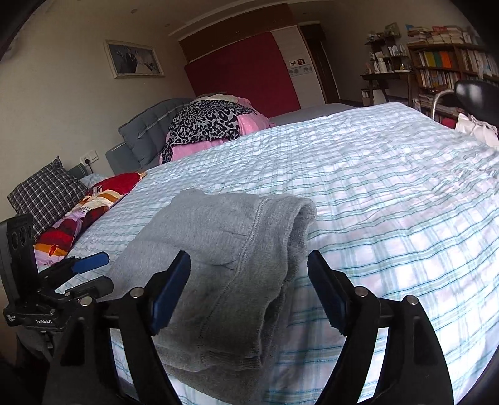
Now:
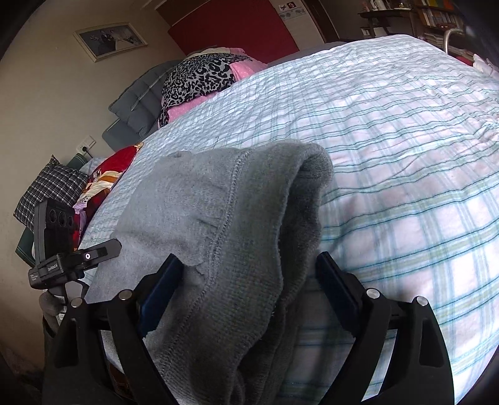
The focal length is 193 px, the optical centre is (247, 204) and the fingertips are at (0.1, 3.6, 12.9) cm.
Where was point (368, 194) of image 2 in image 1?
[339, 234]
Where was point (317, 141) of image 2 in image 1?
[307, 197]
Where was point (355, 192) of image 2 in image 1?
[330, 232]
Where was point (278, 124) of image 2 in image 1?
[277, 180]
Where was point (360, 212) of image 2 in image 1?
[333, 242]
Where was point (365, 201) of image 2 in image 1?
[337, 237]
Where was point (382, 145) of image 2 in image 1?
[354, 203]
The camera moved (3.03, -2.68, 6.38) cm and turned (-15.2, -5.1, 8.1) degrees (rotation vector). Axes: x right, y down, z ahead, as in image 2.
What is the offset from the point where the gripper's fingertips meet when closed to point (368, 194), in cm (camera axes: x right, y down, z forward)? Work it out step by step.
Same point in image 1: (339, 234)
Lens distortion: too large to triangulate
Estimated depth ~ 12.3 cm
Right of the camera ~ 9.1 cm
Down from the camera ~ -0.7 cm
From the fingertips = (right, down, depth) - fingertips = (9.1, -0.7, 12.3) - (0.1, 3.6, 12.9) = (9.0, -4.3, -0.6) cm
Between the fingers? no
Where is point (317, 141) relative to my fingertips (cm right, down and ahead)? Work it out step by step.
Same point in image 1: (307, 197)
Lens distortion: small
Without the rotation = (307, 197) rotated by (15.2, 5.1, -8.1) degrees = (325, 132)
Shift in y = 132 - 141 = -9 px, too small to triangulate
Estimated depth ~ 21.3 cm
Right of the camera ~ 8.4 cm
Down from the camera ~ -7.5 cm
From the fingertips = (right, down, depth) - fingertips = (8.4, -7.5, 21.3) - (0.1, 3.6, 12.9) = (8.3, -11.1, 8.4) cm
Between the fingers? no
